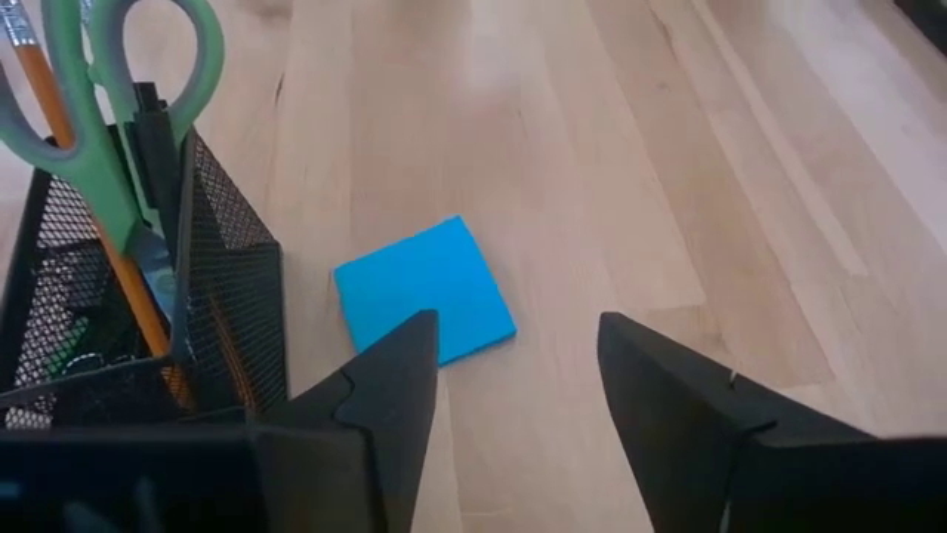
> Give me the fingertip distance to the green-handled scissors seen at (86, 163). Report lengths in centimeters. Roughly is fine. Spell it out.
Seventeen centimetres.
